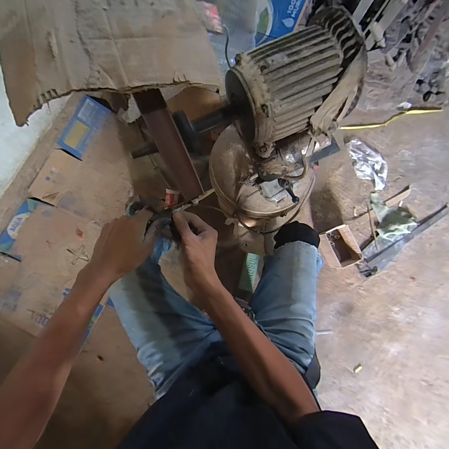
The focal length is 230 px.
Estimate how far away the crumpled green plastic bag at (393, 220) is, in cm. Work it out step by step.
Edges: (378, 193), (378, 236)
True size ≈ 18.6 cm
Size in the image = 236 - 193 = 43 px
Depth = focal length × true size / size in the image = 230 × 18.6 / 43 = 99.5 cm
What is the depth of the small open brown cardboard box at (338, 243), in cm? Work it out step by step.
Edges: (331, 228), (348, 266)
True size ≈ 17.2 cm
Size in the image = √((348 - 331)² + (266 - 228)²) = 42 px
Depth = focal length × true size / size in the image = 230 × 17.2 / 42 = 94.2 cm
